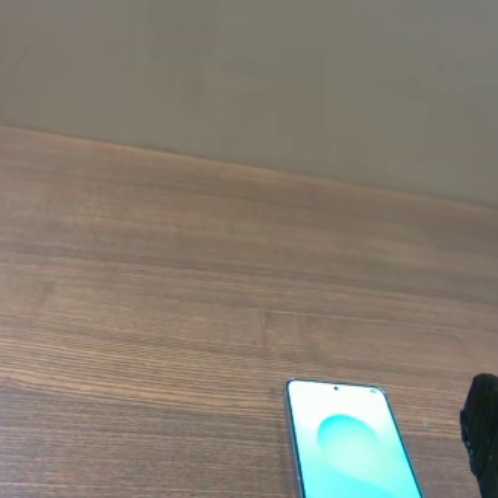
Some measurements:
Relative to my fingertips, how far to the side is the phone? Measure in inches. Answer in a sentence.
The left/right displacement of the phone relative to the tool tip is 2.9 in right.
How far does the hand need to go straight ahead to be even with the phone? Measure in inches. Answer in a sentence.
The along-axis distance from the fingertips to the phone works out to 5.0 in.
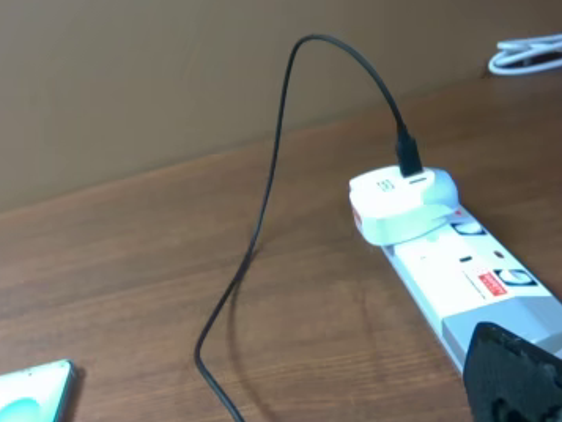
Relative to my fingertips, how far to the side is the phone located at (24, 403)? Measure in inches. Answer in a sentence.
The left/right displacement of the phone located at (24, 403) relative to the tool tip is 5.3 in left.
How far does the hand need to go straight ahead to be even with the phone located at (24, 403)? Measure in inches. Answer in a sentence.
The along-axis distance from the fingertips to the phone located at (24, 403) works out to 6.8 in.
